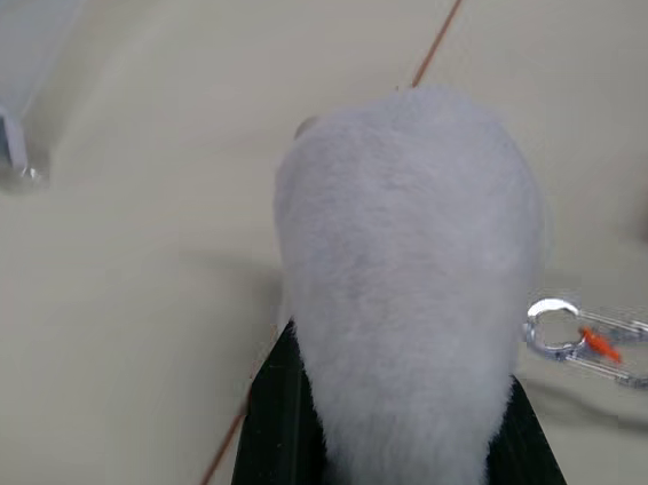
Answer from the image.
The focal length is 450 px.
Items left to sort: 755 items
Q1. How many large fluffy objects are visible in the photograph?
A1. One fluffy object.

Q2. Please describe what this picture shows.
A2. The picture shows a white, fluffy object in front of dark gripper parts above a pale surface, with a thin brownish line running behind it and a clear, looped object with an orange piece to the right.

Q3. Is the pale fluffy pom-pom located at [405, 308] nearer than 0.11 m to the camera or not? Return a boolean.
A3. True

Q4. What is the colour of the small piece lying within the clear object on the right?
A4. The small piece is orange.

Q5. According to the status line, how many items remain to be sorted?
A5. There are 755 items left to sort.

